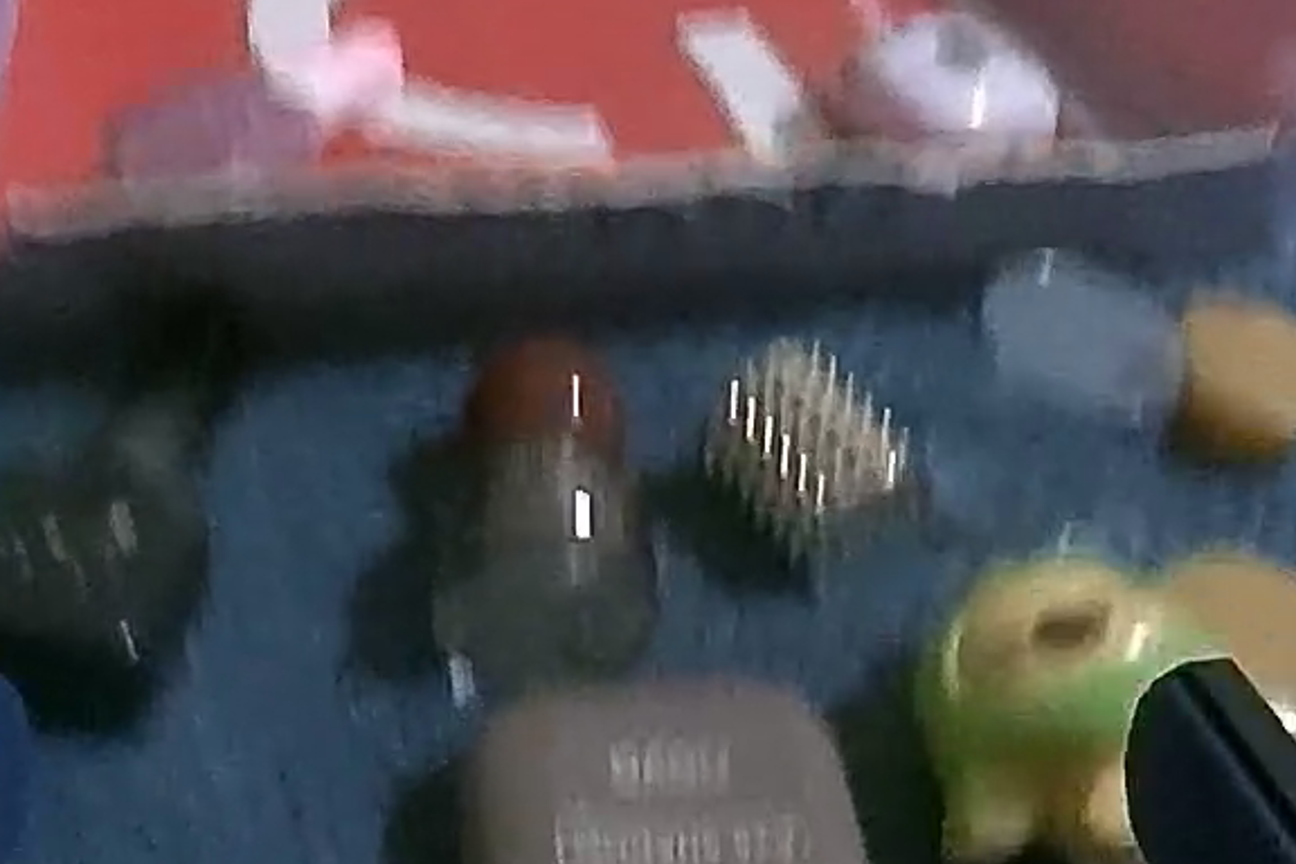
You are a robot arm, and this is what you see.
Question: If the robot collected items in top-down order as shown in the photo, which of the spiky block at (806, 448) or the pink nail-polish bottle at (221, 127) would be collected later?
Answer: The spiky block

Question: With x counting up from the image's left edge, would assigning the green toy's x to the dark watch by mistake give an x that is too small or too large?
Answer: Too large

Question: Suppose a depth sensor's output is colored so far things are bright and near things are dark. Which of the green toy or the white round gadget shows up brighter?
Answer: The white round gadget

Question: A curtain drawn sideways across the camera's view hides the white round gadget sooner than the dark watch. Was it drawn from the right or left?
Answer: Right

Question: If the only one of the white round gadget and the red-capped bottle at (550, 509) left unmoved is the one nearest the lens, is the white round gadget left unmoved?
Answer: No

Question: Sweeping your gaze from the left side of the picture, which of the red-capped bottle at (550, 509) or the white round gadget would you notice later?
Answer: The white round gadget

